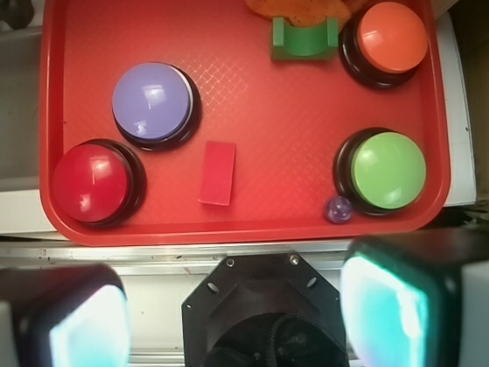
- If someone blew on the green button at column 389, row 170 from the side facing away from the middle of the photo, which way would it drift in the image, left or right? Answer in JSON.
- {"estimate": "left"}
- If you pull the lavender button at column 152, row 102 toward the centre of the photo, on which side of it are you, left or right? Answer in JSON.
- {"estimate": "right"}
